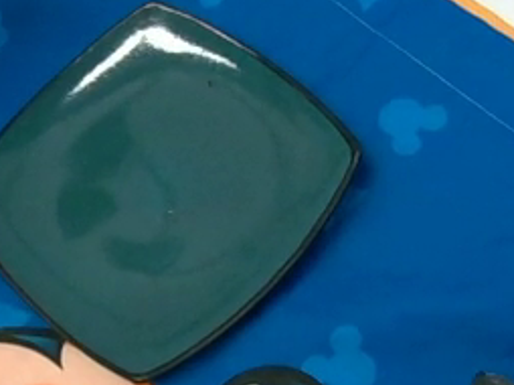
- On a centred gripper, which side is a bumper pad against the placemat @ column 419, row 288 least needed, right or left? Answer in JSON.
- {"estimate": "left"}
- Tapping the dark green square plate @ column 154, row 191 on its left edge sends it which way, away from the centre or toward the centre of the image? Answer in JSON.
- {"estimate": "toward the centre"}
